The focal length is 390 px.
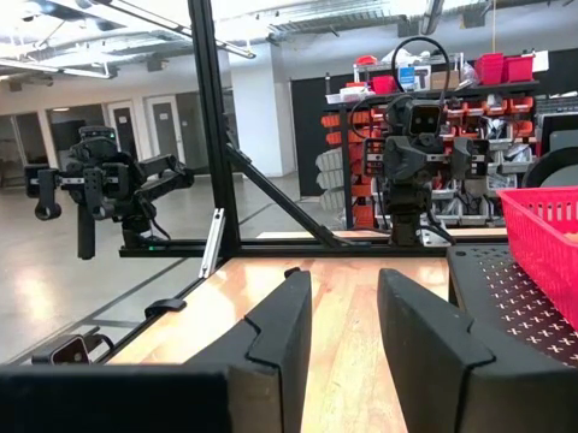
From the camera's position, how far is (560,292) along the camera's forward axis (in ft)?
0.719

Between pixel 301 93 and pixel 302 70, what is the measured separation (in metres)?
0.880

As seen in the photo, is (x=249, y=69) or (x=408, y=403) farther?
(x=249, y=69)

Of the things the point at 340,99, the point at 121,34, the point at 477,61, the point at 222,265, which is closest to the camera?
the point at 222,265

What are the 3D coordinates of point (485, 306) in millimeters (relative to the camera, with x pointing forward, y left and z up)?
(250, -130, -59)

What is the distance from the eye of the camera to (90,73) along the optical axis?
510.7 centimetres

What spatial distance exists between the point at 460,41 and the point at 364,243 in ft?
14.872

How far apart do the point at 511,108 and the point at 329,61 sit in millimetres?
3375

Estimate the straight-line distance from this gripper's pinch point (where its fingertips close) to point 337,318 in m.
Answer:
0.444

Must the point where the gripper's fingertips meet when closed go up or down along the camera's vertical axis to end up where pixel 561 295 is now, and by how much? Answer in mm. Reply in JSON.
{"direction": "down", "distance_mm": 27}

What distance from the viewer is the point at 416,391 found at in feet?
0.252

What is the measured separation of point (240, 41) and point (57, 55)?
2345mm

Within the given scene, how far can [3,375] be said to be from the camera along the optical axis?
3.6cm

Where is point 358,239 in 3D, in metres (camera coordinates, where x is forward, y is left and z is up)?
(0.805, -0.144, -0.049)

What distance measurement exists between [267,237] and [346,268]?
10.05 inches

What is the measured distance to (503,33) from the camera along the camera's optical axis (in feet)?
13.789

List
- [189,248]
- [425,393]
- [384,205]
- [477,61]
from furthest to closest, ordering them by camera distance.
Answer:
[477,61], [189,248], [384,205], [425,393]

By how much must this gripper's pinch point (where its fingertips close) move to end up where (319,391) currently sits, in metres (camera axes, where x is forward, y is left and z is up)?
(0.283, -0.016, -0.158)

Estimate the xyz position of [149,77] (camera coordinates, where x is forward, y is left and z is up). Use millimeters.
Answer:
(5157, 1807, 1812)

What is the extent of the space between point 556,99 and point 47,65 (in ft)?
18.996

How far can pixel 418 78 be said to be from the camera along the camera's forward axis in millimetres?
2180

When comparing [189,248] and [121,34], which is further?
[121,34]

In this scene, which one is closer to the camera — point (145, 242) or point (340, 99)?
point (145, 242)

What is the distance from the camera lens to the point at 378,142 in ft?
1.892

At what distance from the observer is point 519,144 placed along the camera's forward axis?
2.012m

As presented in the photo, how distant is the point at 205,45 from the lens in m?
0.750

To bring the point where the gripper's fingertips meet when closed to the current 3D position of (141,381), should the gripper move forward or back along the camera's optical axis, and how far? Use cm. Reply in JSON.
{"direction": "back", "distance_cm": 7.3}
